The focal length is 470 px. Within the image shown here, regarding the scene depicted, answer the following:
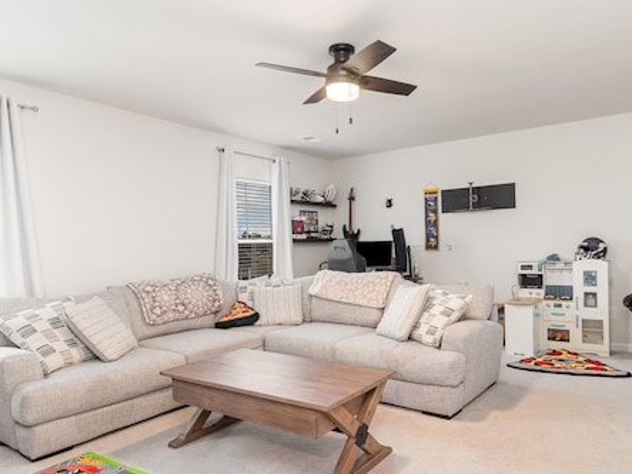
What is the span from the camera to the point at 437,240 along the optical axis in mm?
6097

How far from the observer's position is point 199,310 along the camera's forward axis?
435 cm

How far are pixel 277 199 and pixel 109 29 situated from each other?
335 cm

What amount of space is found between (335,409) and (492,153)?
4343mm

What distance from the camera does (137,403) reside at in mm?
3204

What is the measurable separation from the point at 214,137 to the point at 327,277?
2.12 metres

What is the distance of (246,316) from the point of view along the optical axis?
4.45m

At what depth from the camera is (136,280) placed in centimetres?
463

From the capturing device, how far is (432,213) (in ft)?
20.1

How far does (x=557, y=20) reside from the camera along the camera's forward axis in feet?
8.66

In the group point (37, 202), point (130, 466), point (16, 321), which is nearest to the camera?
point (130, 466)

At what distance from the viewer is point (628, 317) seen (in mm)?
4694

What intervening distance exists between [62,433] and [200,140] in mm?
3282

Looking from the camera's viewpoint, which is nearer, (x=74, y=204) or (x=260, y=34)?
(x=260, y=34)

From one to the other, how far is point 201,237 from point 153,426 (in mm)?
2384

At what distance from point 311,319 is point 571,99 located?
324 centimetres

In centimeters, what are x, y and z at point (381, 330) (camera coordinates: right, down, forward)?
(55, 77, 380)

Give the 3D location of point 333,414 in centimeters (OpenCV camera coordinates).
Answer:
(9, 85, 225)

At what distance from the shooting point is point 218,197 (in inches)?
212

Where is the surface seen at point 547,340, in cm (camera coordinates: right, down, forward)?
(252, 113, 489)

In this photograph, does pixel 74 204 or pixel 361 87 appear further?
pixel 74 204

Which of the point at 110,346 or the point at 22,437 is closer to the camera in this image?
the point at 22,437

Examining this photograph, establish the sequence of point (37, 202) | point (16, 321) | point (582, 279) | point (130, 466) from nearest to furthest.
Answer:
1. point (130, 466)
2. point (16, 321)
3. point (37, 202)
4. point (582, 279)
